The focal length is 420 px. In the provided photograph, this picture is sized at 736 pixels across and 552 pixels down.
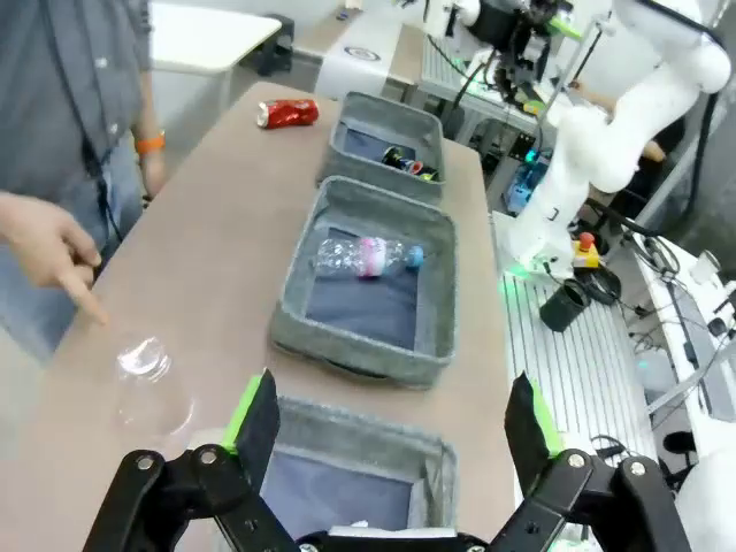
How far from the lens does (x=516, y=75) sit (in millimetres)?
436

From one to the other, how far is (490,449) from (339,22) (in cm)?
233.6

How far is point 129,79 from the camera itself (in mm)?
443

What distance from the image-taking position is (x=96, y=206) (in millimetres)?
501

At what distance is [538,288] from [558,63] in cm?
237.1

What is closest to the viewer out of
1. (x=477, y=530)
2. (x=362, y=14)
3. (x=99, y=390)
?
(x=99, y=390)

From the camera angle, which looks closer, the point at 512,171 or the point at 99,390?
the point at 99,390

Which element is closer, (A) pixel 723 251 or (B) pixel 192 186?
(B) pixel 192 186

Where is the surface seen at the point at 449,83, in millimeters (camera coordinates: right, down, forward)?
(363, -954, 1812)

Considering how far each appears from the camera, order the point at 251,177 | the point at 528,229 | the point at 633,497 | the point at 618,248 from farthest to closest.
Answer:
1. the point at 618,248
2. the point at 528,229
3. the point at 251,177
4. the point at 633,497

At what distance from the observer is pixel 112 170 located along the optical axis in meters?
0.529

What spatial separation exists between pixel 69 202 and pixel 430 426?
1.827 feet

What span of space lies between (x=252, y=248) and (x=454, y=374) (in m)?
0.343

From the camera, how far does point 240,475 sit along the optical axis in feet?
0.306

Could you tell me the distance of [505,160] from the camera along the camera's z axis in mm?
1992

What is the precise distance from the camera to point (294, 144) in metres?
0.806

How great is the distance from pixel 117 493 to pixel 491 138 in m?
2.656

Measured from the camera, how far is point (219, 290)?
21.06 inches

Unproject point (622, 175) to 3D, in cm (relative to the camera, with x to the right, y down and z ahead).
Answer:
(50.8, -22.1, 72.5)

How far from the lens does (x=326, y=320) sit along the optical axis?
55.0 centimetres

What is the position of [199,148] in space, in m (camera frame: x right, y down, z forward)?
(-0.325, -0.253, 0.711)

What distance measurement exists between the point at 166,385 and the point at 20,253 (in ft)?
0.735

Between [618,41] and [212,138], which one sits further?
[618,41]
